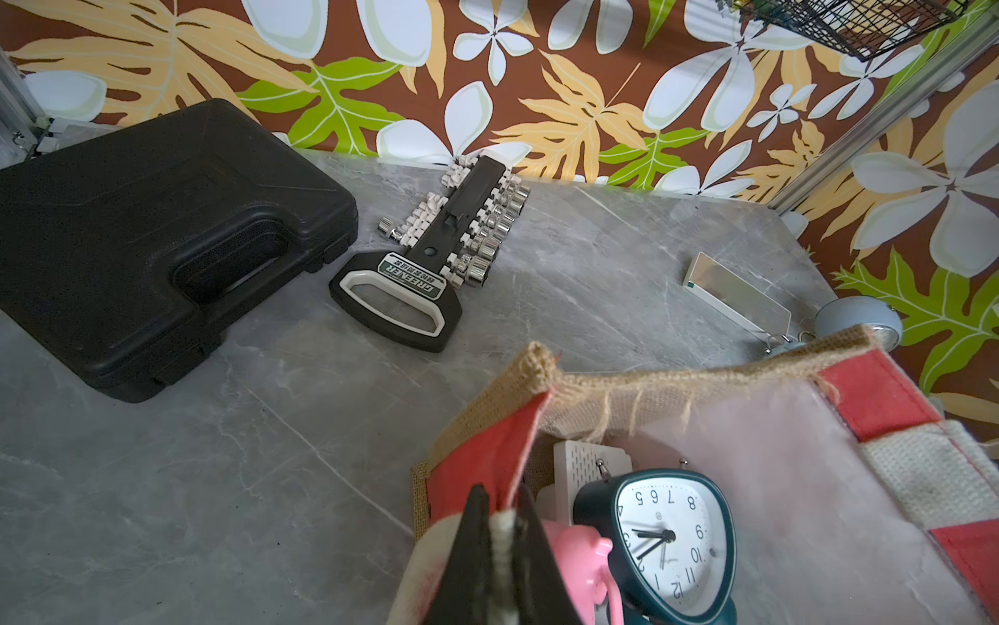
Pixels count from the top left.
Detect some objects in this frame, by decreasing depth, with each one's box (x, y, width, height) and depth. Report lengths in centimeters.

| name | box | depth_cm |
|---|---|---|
| gray round object | [815, 295, 88, 56] | 49.8 |
| socket wrench set | [330, 156, 200, 196] | 41.6 |
| black plastic tool case | [0, 100, 357, 302] | 25.4 |
| teal alarm clock | [573, 466, 163, 159] | 21.2 |
| pink plastic toy | [543, 520, 80, 105] | 20.0 |

